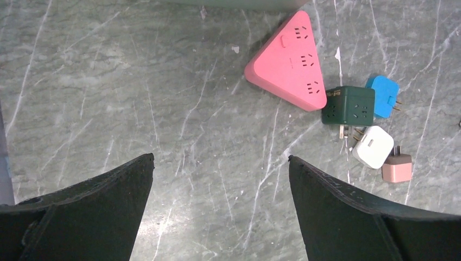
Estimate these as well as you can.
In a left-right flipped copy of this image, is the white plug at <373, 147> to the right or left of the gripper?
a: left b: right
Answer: a
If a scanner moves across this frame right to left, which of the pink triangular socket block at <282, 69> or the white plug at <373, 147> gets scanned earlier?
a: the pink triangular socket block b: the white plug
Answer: b
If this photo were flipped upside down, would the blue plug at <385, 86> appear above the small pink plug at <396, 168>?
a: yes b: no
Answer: b
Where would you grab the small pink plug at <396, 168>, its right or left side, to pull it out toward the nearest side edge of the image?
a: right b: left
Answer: a
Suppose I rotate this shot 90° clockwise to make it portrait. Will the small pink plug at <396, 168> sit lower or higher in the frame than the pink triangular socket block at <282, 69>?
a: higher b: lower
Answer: b
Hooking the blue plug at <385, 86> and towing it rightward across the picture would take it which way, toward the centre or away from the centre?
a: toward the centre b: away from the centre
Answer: b
